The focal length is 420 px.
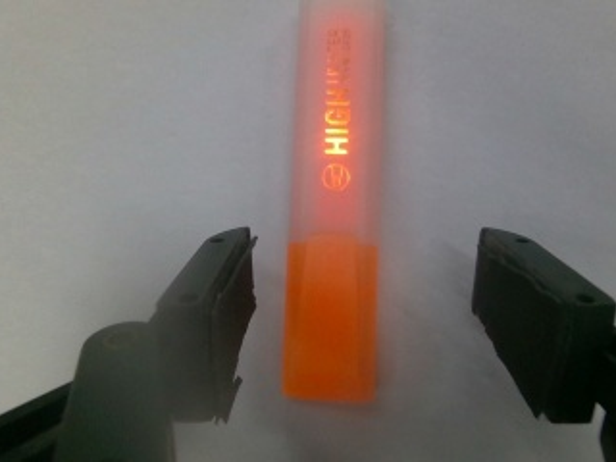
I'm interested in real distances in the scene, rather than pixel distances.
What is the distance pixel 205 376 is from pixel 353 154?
0.066 meters

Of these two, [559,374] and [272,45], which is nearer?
[559,374]

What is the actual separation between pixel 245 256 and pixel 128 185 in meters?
0.065

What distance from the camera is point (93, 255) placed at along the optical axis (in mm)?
131

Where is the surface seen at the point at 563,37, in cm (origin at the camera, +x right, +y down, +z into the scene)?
(7.7, -5.8, 12.1)

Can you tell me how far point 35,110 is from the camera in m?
0.140

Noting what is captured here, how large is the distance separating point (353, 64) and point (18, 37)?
0.381ft

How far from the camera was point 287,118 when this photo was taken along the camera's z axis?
0.129 meters

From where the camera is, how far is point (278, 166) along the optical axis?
127 mm

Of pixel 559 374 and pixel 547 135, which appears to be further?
pixel 547 135

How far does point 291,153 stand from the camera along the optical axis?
12.7 cm

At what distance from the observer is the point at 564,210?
0.115 metres

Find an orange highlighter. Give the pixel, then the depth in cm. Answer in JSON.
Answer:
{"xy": [333, 193], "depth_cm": 10.9}

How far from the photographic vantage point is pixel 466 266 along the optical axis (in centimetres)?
11.6

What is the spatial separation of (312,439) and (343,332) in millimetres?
36

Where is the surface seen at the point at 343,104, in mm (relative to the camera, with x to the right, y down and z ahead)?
(10, -34, 111)

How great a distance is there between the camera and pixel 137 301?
12.7cm

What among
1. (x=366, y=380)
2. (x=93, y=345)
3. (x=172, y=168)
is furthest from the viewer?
(x=172, y=168)
